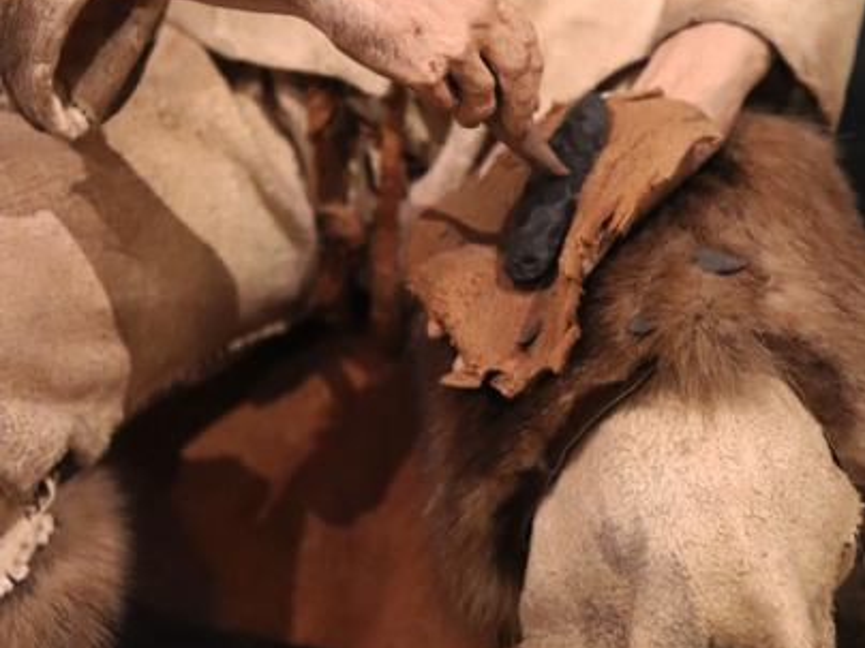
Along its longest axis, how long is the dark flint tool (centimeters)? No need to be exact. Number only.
10

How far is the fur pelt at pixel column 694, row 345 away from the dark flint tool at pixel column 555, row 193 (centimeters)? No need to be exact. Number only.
12

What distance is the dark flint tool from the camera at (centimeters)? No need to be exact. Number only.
120

